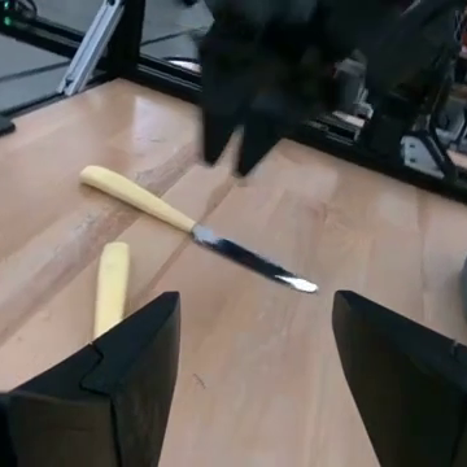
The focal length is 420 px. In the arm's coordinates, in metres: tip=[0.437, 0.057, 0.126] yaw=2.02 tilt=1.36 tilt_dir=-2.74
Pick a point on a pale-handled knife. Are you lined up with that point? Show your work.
Pale-handled knife: at (99, 177)
Spot straight below the gripper: below the image
Offset right in the image: about -0.088 m
Offset up in the image: about 0.237 m
Image right, in the arm's axes = (cos(yaw), sin(yaw)) = (cos(2.02), sin(2.02)) = (-0.434, 0.901)
Image up, in the arm's axes = (-sin(yaw), cos(yaw)) = (-0.901, -0.434)
Move = offset right * image right + offset up * image up = -0.088 * (-0.434, 0.901) + 0.237 * (-0.901, -0.434) = (-0.175, -0.182) m
New position = tip + move = (0.437, 0.057) + (-0.175, -0.182) = (0.262, -0.125) m
Distance to move = sqrt((-0.175)^2 + (-0.182)^2) = 0.252 m
Lined up (within 0.02 m)? 0.252 >= 0.02, so no
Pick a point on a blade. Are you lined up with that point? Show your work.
Blade: at (236, 253)
Spot straight below the gripper: below the image
Offset right in the image: about 0.031 m
Offset up in the image: about 0.184 m
Image right, in the arm's axes = (cos(yaw), sin(yaw)) = (cos(2.02), sin(2.02)) = (-0.434, 0.901)
Image up, in the arm's axes = (-sin(yaw), cos(yaw)) = (-0.901, -0.434)
Move = offset right * image right + offset up * image up = 0.031 * (-0.434, 0.901) + 0.184 * (-0.901, -0.434) = (-0.179, -0.052) m
New position = tip + move = (0.437, 0.057) + (-0.179, -0.052) = (0.258, 0.005) m
Distance to move = sqrt((-0.179)^2 + (-0.052)^2) = 0.186 m
Lined up (within 0.02 m)? 0.186 >= 0.02, so no
